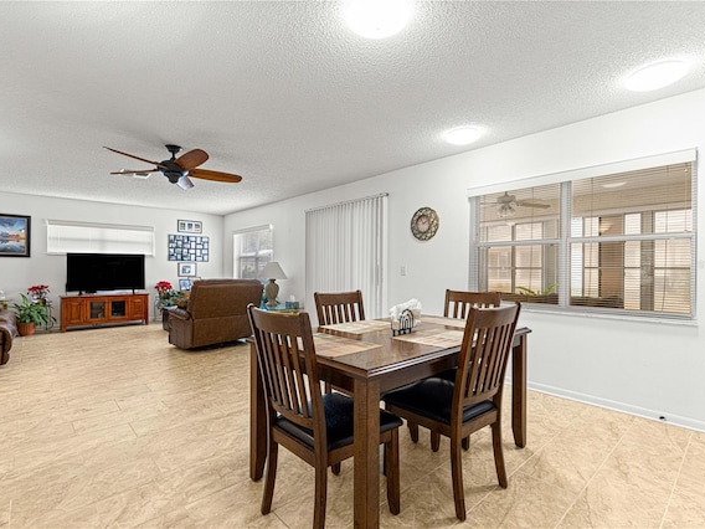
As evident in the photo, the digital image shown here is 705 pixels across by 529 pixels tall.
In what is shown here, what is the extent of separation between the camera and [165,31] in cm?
196

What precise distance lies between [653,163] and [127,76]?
3810mm

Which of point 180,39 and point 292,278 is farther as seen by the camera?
point 292,278

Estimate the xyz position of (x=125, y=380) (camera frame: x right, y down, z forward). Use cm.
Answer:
(-227, 116, 365)

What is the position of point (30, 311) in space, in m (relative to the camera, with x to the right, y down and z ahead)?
(-5.15, 0.74, 5.80)

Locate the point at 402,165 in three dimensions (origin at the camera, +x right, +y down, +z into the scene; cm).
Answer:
(61, -121, 455)

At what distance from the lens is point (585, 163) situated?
3.19m

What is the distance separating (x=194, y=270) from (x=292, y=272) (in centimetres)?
295

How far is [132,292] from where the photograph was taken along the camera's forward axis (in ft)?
23.5

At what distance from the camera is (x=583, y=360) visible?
3171 millimetres

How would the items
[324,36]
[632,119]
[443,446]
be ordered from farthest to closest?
[632,119] → [443,446] → [324,36]

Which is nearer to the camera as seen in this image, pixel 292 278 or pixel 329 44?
pixel 329 44

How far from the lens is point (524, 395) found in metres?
2.40

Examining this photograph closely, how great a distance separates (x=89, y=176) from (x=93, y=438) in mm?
3986

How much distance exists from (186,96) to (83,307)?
18.1 feet

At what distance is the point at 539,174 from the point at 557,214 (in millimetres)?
411

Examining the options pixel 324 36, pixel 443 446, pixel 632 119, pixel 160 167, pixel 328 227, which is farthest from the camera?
pixel 328 227

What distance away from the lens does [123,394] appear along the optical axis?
10.7 feet

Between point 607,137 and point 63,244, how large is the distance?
8.22 meters

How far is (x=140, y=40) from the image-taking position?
2025mm

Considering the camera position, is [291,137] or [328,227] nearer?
[291,137]

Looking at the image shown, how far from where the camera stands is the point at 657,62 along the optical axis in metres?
2.31

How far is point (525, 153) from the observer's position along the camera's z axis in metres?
3.56
